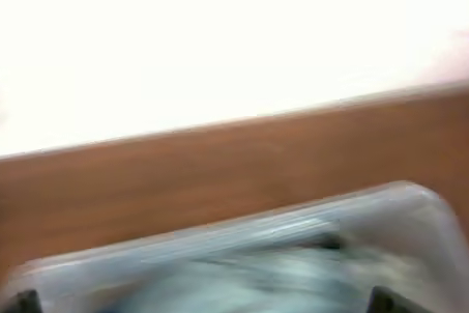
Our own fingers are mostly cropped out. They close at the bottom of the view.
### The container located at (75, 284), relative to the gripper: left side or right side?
left

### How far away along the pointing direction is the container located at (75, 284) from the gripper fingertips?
21.4 cm

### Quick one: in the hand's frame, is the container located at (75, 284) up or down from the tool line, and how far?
down: 18.7 cm

